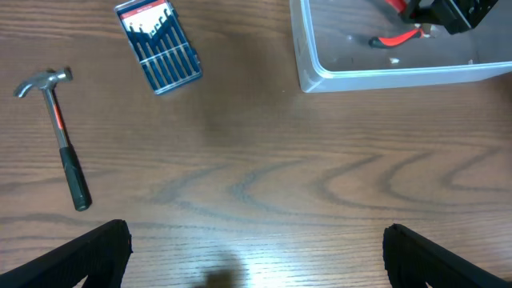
Distance-wise, which is closer to the fingertips: the blue drill-bit case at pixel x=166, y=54 or the hammer? -> The blue drill-bit case
How far forward along the gripper's pointing direction does the dark rounded handle at pixel x=82, y=201 sit relative to the gripper's fingertips? No need to be exact. -> 18 cm
How much left-right adjustment before the fingers are lined up with the dark rounded handle at pixel x=82, y=201? No need to be exact. -> Left by 22 cm
